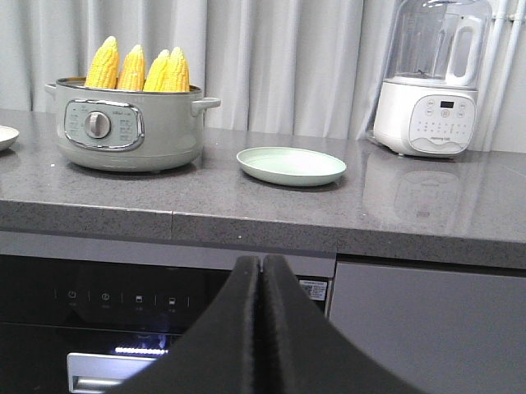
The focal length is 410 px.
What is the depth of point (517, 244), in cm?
53.9
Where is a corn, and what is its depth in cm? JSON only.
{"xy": [104, 65], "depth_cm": 73.3}
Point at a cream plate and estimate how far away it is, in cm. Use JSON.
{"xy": [274, 164], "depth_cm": 77.7}
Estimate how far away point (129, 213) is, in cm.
53.1
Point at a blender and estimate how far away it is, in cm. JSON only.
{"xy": [426, 111], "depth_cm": 91.2}
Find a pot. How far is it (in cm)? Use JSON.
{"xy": [110, 129], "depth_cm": 60.4}
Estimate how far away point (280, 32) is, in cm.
106.9
